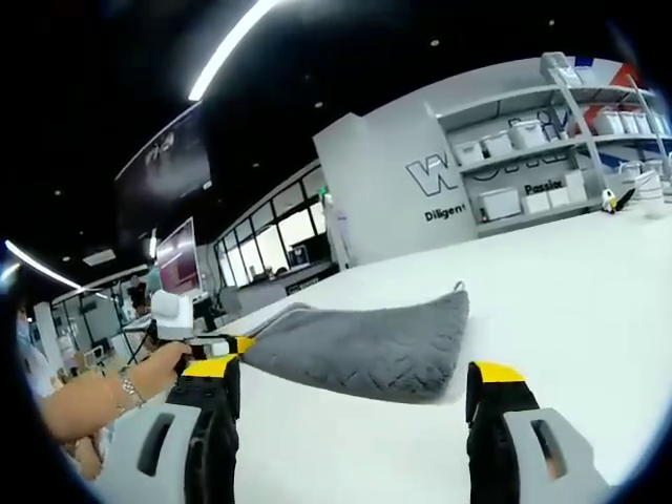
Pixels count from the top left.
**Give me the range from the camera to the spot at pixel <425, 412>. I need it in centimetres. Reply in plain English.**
The distance from the camera to the spot at pixel <425, 412> is 14.2 cm.

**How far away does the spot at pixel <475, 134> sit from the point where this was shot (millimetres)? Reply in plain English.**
From the lens, the spot at pixel <475, 134> is about 1955 mm away.

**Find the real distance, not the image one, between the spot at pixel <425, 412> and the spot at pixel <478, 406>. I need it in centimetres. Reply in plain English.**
The Euclidean distance from the spot at pixel <425, 412> to the spot at pixel <478, 406> measures 9.9 cm.

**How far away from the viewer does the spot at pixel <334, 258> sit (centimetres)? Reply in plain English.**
Seen from the camera, the spot at pixel <334, 258> lies at a depth of 280.3 cm.

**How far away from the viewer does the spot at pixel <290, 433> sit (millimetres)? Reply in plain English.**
Measured from the camera, the spot at pixel <290, 433> is 153 mm away.

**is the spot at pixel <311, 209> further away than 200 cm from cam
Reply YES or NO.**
YES

